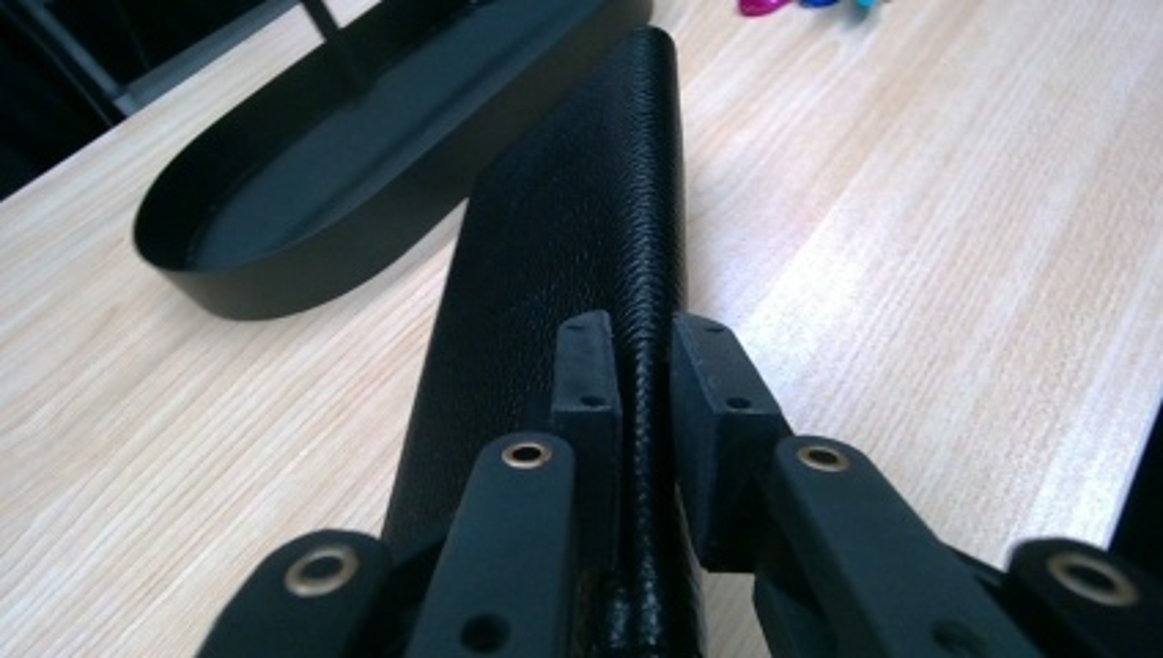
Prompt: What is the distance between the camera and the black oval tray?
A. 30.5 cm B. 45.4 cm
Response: A.

